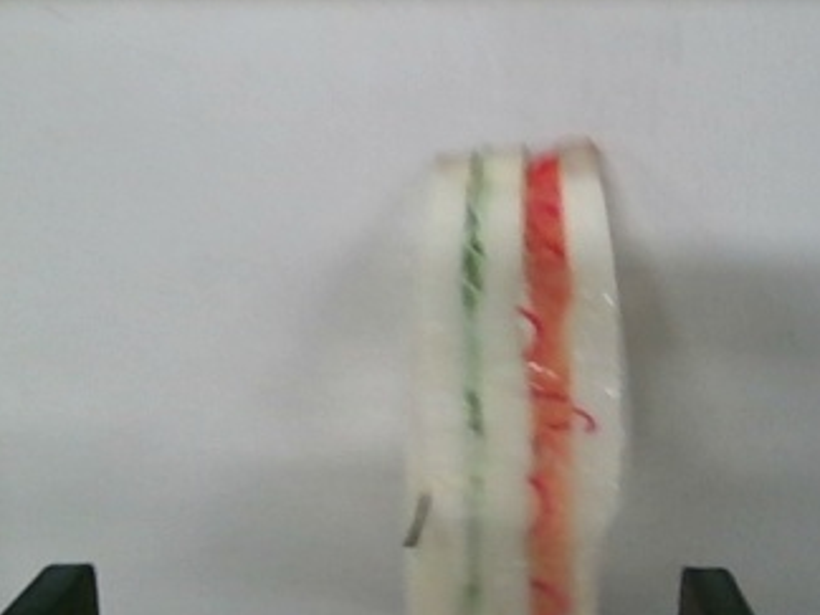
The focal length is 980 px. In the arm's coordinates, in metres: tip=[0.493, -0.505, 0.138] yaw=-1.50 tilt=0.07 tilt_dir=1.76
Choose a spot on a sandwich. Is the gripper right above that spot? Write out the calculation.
Sandwich: at (515, 459)
Spot straight below the gripper: (438, 432)
Offset right in the image ≈ 0.019 m
Offset up in the image ≈ -0.004 m
Image right, in the arm's axes = (cos(yaw), sin(yaw)) = (cos(-1.50), sin(-1.50)) = (0.071, -0.997)
Image up, in the arm's axes = (-sin(yaw), cos(yaw)) = (0.997, 0.071)
Move = offset right × image right + offset up × image up = 0.019 × (0.071, -0.997) + (-0.004) × (0.997, 0.071) = (-0.003, -0.019) m
Goal = tip + move = (0.493, -0.505) + (-0.003, -0.019) = (0.490, -0.524) m
Distance to move = √((-0.003)² + (-0.019)²) = 0.019 m
Lined up (within 0.02 m)? 0.019 < 0.02, so yes
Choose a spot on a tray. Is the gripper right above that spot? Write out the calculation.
Tray: at (163, 150)
Spot straight below the gripper: (438, 432)
Offset right in the image ≈ -0.087 m
Offset up in the image ≈ 0.063 m
Image right, in the arm's axes = (cos(yaw), sin(yaw)) = (cos(-1.50), sin(-1.50)) = (0.071, -0.997)
Image up, in the arm's axes = (-sin(yaw), cos(yaw)) = (0.997, 0.071)
Move = offset right × image right + offset up × image up = -0.087 × (0.071, -0.997) + 0.063 × (0.997, 0.071) = (0.057, 0.091) m
Goal = tip + move = (0.493, -0.505) + (0.057, 0.091) = (0.550, -0.414) m
Distance to move = √(0.057² + 0.091²) = 0.107 m
Lined up (within 0.02 m)? 0.107 ≥ 0.02, so no
